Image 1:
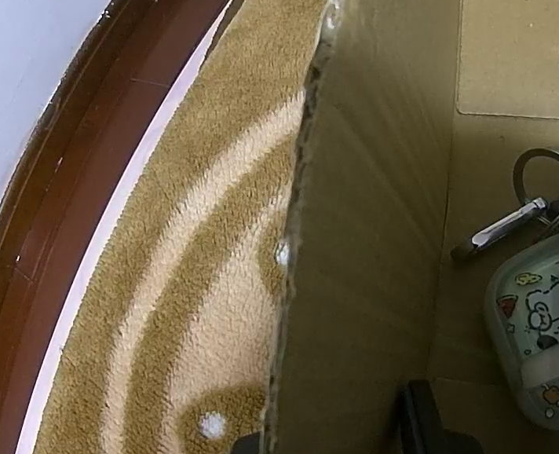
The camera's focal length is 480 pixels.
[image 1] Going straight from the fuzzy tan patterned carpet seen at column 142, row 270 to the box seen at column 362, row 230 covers 0.155 metres.
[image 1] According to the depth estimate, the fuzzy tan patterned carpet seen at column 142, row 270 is 0.224 metres from the camera.
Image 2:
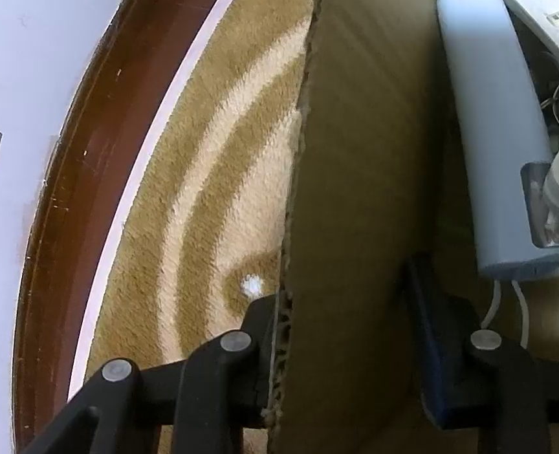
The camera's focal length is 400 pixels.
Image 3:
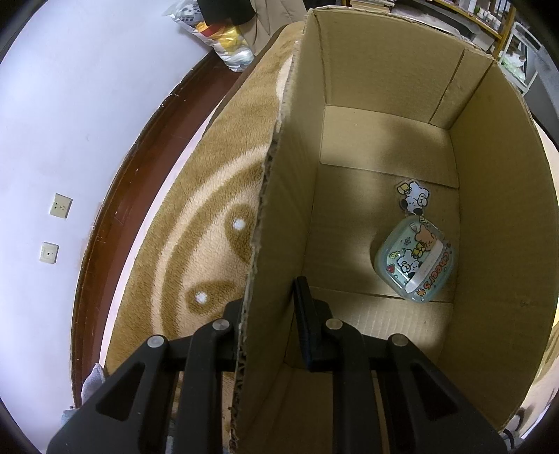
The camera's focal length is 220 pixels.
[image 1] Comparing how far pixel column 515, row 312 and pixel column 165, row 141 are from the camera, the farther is pixel column 165, row 141.
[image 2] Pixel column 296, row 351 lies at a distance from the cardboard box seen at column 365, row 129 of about 0.052 metres.
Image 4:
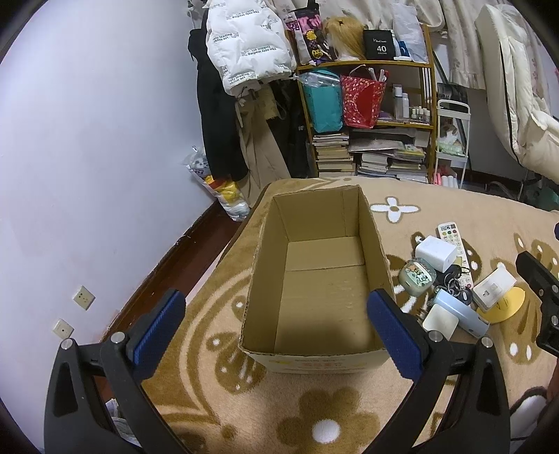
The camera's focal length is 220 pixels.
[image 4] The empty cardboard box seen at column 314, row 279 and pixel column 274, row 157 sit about 0.900 metres from each other.
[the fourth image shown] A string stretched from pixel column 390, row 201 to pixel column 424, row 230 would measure 0.120 metres.
